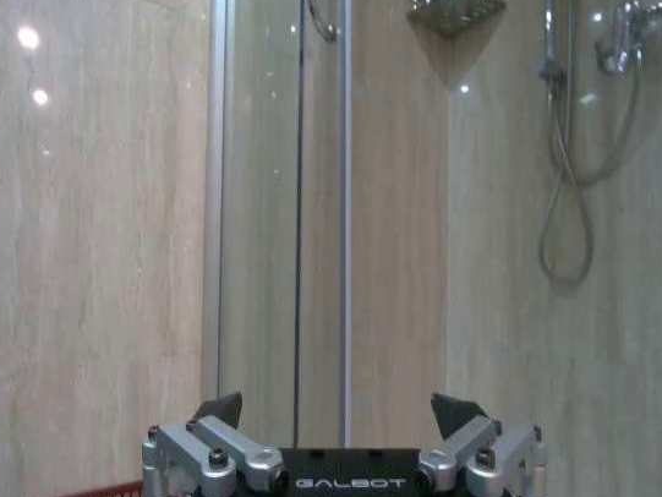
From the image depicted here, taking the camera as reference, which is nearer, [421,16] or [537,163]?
[537,163]

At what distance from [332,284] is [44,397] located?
2.259 ft

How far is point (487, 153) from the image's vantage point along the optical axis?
1319mm

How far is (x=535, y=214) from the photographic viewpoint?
3.865ft

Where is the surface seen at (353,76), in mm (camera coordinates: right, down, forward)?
(66, -388, 1227)

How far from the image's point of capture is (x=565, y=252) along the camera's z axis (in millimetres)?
1102

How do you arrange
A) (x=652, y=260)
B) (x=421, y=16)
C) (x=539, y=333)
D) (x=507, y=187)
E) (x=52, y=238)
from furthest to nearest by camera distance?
(x=421, y=16) > (x=507, y=187) > (x=539, y=333) > (x=652, y=260) > (x=52, y=238)

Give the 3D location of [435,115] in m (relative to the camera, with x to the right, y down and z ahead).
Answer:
(0.360, -0.344, 1.416)

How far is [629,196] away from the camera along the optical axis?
99.9cm

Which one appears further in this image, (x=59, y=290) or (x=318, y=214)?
(x=318, y=214)

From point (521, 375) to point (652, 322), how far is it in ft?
1.084

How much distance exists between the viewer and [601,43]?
1052 mm

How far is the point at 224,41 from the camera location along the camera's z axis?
97.7 centimetres

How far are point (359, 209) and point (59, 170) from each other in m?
0.762

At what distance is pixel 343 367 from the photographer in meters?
0.584

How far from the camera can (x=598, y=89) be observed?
1.069m

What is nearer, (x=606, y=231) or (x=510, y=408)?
(x=606, y=231)

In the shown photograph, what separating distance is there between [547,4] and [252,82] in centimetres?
84.8

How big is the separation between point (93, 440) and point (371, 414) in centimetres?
73.9

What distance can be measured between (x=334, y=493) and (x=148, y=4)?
39.60 inches

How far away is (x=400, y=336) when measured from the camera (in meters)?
1.283

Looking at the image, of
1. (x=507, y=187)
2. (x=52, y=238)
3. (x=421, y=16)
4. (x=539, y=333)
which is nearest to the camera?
(x=52, y=238)

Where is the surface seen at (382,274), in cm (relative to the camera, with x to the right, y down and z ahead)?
(16.0, 6.1, 125.7)
